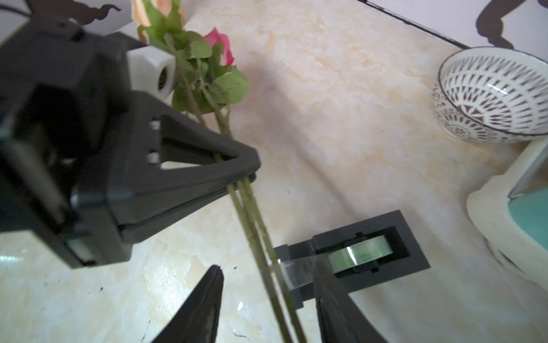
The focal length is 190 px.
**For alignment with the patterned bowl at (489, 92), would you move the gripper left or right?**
Right

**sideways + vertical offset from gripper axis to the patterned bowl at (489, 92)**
274 mm right, 57 mm up

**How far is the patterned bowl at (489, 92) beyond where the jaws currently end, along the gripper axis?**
Approximately 189 mm

